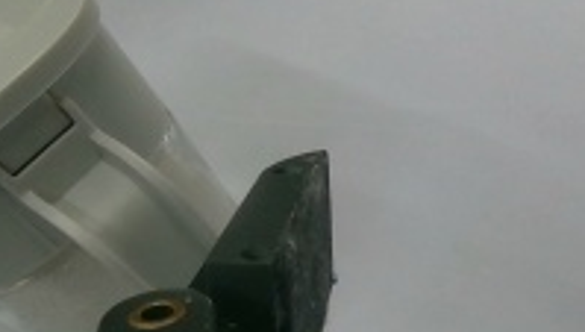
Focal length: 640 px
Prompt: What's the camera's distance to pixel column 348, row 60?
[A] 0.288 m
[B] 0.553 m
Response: A

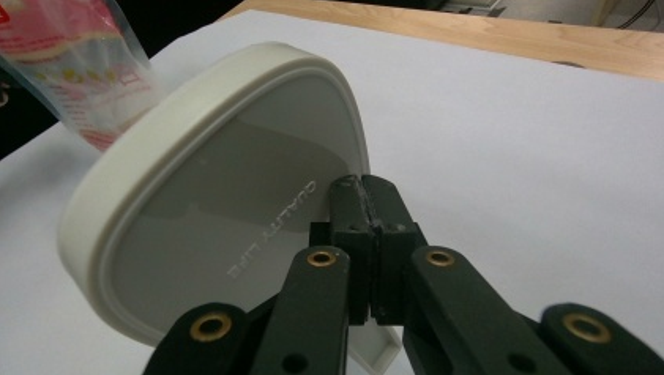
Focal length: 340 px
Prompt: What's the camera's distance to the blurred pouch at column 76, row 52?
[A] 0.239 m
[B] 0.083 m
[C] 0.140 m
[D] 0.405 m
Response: A

